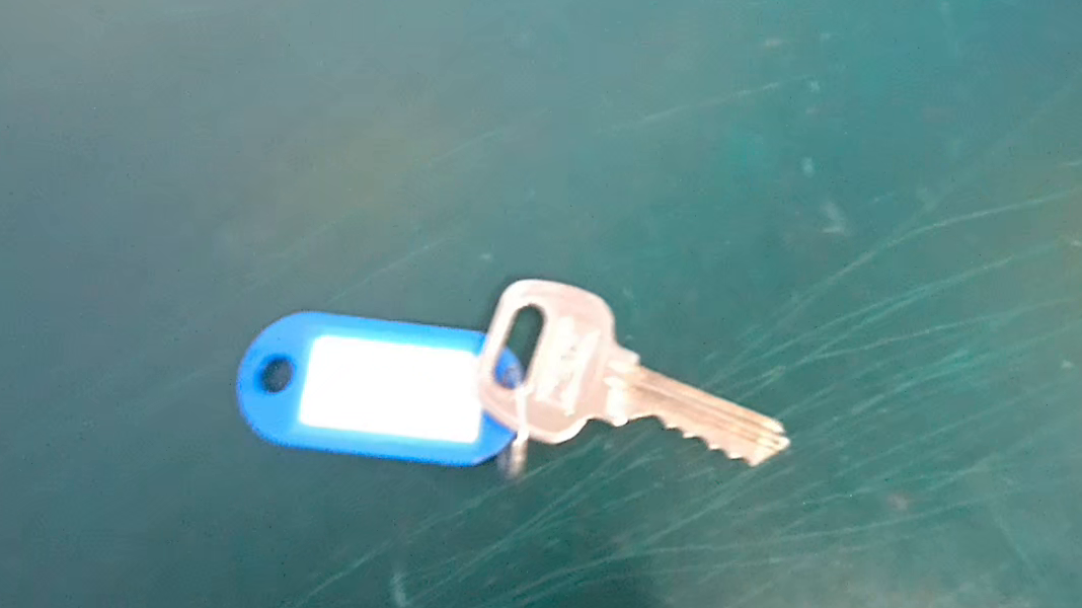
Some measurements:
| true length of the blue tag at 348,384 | 4 cm |
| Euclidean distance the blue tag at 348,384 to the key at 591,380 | 4 cm |
